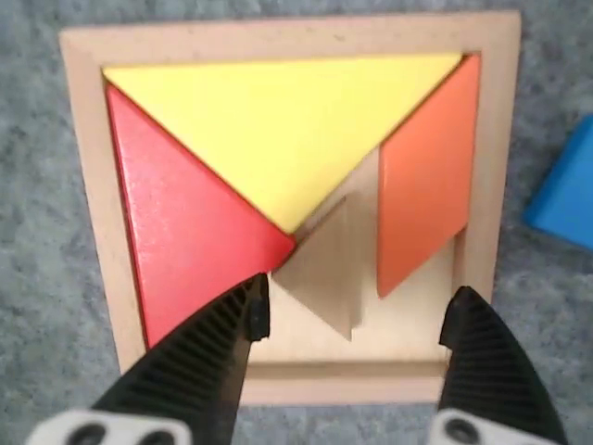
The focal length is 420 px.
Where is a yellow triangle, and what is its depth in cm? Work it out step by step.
Pixel: (278, 120)
Endpoints: (282, 62), (289, 233)
Size in pixels = √((289 - 282)² + (233 - 62)²) = 171 px
Real size ≈ 5.0 cm
Depth = focal length · real size / size in pixels = 420 · 5.0 / 171 = 12.3 cm
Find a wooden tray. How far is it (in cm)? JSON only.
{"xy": [288, 32], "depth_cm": 11.2}
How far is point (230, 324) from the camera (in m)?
0.106
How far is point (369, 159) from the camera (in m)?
0.124
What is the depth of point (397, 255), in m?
0.129
